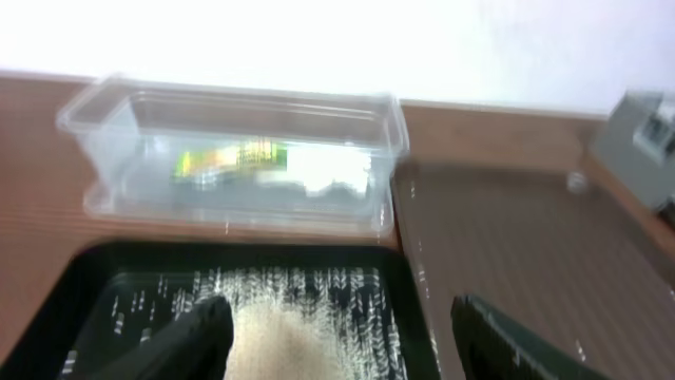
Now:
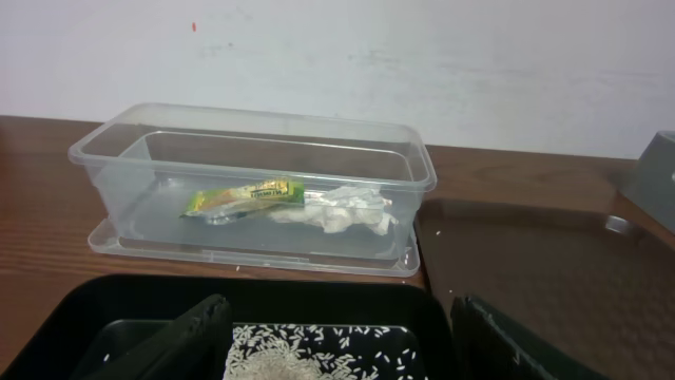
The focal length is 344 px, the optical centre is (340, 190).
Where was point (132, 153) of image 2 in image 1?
[117, 119]
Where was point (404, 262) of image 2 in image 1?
[380, 217]
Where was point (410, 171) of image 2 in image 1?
[387, 135]
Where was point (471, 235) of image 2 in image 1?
[444, 193]
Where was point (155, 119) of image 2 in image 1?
[137, 80]
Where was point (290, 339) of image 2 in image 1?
[276, 287]
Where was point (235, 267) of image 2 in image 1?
[224, 225]
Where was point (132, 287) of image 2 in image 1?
[131, 245]
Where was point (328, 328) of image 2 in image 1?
[309, 277]
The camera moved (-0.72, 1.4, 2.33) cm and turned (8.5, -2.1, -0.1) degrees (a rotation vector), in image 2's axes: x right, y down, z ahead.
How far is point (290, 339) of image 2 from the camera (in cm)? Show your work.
Same point in image 1: (276, 287)
Lens distortion: small
With the camera's turn undone = (276, 287) rotated by (-8.5, 2.1, 0.1) degrees = (286, 344)
Shift in y = 344 - 339 = 5 px, too small to triangulate
Estimated depth: about 26.5 cm
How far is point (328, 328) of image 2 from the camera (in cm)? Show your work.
Same point in image 1: (309, 277)
Lens distortion: small
With the camera's turn undone = (309, 277) rotated by (-8.5, 2.1, 0.1) degrees = (320, 333)
Shift in x = 320 - 328 = -8 px, too small to triangulate
Estimated depth: about 27.5 cm
